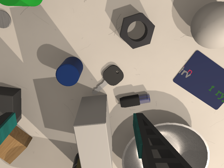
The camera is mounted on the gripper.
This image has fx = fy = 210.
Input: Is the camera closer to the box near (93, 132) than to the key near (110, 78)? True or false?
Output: true
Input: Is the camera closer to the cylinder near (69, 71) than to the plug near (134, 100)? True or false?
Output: true
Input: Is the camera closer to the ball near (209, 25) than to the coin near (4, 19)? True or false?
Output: true
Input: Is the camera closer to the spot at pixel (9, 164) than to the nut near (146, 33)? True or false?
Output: false
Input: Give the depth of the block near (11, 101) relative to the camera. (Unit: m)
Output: In this image, the depth of the block near (11, 101) is roughly 0.280 m.
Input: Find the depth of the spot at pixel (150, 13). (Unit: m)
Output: The estimated depth of the spot at pixel (150, 13) from the camera is 0.271 m.
